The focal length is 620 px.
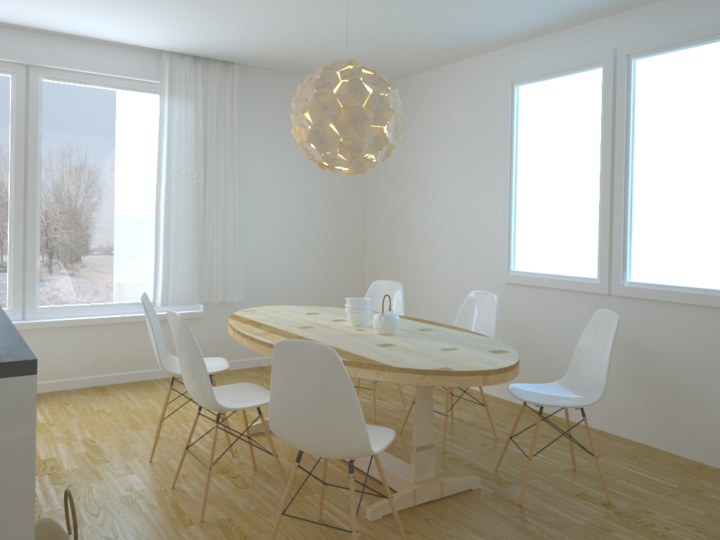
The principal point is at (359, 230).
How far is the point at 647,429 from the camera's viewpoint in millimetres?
3807

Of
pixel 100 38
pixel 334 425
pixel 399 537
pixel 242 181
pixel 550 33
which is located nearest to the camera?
pixel 334 425

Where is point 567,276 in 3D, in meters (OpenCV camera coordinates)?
(1.42, 0.32, 4.27)

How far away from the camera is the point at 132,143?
5122mm

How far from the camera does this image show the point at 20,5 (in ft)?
13.4

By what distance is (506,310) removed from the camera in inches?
187

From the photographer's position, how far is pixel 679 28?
3.67 metres

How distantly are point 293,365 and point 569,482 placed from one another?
6.07ft

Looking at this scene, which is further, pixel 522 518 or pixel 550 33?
pixel 550 33

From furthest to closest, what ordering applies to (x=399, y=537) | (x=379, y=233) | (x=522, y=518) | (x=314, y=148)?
1. (x=379, y=233)
2. (x=314, y=148)
3. (x=522, y=518)
4. (x=399, y=537)

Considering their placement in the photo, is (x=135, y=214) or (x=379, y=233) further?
(x=379, y=233)

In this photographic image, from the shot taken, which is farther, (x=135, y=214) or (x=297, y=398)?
(x=135, y=214)

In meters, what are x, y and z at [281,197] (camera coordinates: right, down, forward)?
(-0.73, -0.31, 5.79)

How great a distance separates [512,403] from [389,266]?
6.08 feet

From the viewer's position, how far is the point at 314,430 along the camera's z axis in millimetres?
2261

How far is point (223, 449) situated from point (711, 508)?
2.54 metres

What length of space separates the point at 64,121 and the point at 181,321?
9.32ft

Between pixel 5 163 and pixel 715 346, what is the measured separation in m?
4.89

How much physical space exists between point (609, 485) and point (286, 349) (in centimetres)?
202

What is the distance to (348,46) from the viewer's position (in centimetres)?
486

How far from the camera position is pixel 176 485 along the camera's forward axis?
10.1 ft

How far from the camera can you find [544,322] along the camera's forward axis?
4457 millimetres

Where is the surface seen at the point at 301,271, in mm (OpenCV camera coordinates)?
(-553, 391, 5930)
